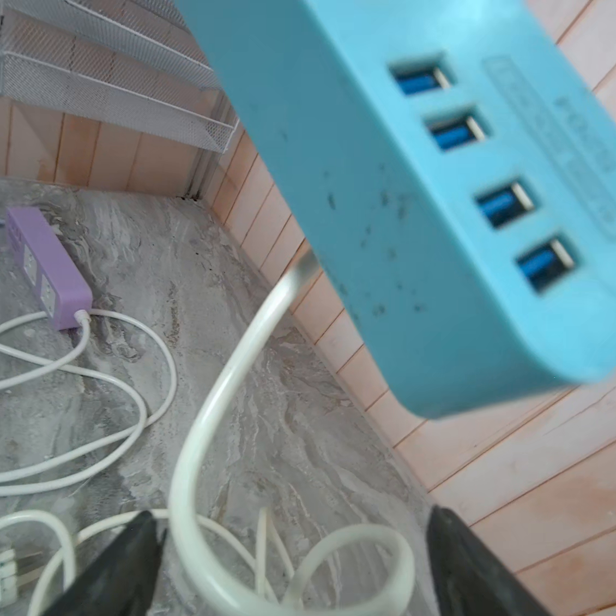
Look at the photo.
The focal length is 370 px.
Suppose a laser rangefinder on the camera measures both. Which reflection returns sooner, the purple power strip at (x=59, y=284) or the blue power strip at (x=506, y=243)?
the blue power strip
To keep a tool well away from the purple power strip at (x=59, y=284), on which side of the blue power strip at (x=506, y=243) should it wait, left or right in the image?
right
If I nudge the purple power strip at (x=59, y=284) away from the blue power strip at (x=506, y=243), which way does it travel in the photo, left or right?
left
